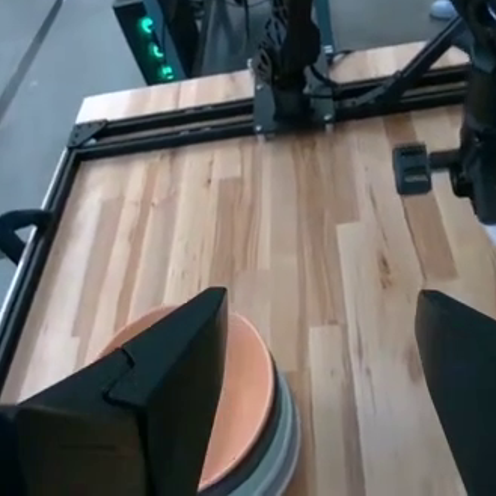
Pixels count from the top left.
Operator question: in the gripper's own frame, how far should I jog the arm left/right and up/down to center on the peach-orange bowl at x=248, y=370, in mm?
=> left 40, down 171
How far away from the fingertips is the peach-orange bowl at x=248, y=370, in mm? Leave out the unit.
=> 277
